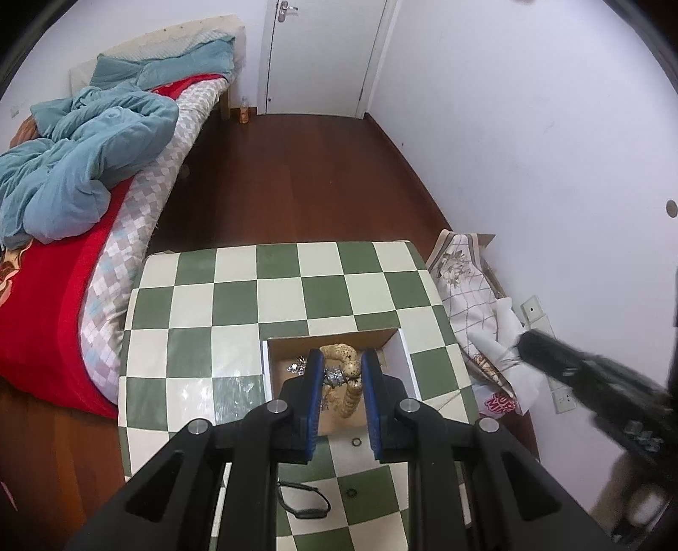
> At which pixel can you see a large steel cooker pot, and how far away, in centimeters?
This image doesn't seem to have a large steel cooker pot in it.
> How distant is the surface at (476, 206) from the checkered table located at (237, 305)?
The actual distance between the checkered table located at (237, 305) and the surface at (476, 206) is close to 105.0cm.
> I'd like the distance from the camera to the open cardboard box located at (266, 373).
The open cardboard box located at (266, 373) appears at a camera distance of 27.3cm.
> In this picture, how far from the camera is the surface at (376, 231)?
From the viewpoint of this photo, the surface at (376, 231) is 120.9cm away.
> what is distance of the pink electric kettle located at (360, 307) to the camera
This image doesn't seem to have a pink electric kettle in it.
